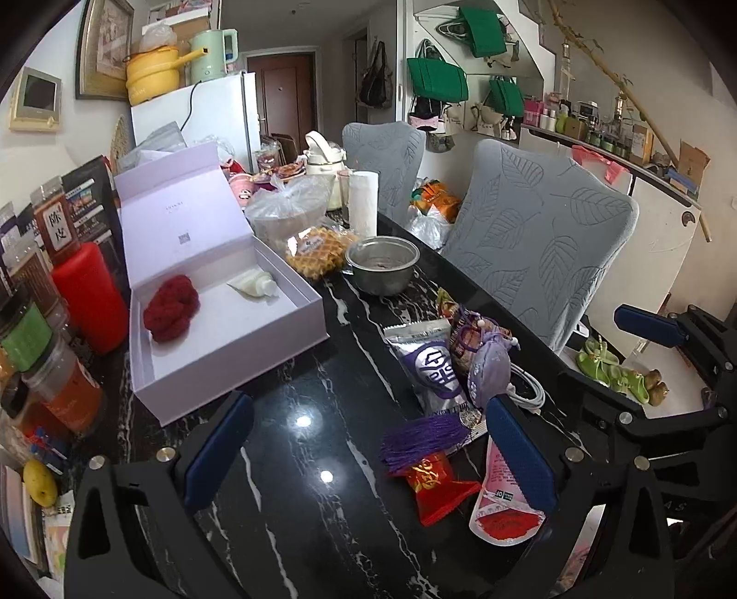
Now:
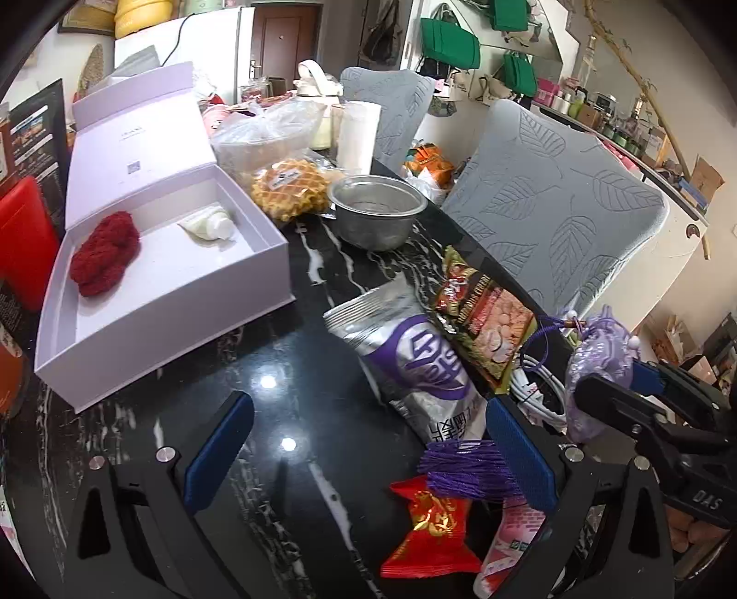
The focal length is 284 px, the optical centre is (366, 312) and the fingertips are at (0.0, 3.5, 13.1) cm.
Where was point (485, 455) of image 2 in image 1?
[452, 418]
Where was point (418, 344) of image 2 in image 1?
[428, 357]
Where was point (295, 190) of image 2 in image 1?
[320, 254]
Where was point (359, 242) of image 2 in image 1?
[372, 291]
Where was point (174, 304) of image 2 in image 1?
[241, 346]
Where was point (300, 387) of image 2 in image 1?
[338, 394]
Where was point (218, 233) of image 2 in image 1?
[265, 292]
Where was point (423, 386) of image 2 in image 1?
[431, 386]
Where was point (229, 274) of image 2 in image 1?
[280, 323]
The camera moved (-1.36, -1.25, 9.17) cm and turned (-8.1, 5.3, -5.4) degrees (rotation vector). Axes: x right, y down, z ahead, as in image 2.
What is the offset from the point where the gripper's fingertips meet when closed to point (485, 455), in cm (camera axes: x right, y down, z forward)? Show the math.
Match in image 1: (452, 418)
Lens distortion: too large to triangulate
Depth ≈ 12.0 cm
Right of the camera ≈ 6.0 cm
Down from the camera ≈ 7.2 cm
From the fingertips = (right, down, depth) − fingertips = (6.0, 7.2, 12.0) − (0.0, 3.5, 13.1) = (6.0, 3.7, -1.1) cm
Between the fingers? no
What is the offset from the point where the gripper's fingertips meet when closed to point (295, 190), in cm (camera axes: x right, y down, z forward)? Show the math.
Match in image 1: (320, 254)
Lens distortion: too large to triangulate
Depth ≈ 27.9 cm
Right of the camera ≈ -7.7 cm
Down from the camera ≈ -13.1 cm
From the fingertips = (right, down, depth) − fingertips = (-7.7, -13.1, 27.9) − (0.0, 3.5, 13.1) = (-7.7, -16.6, 14.8) cm
Between the fingers? no
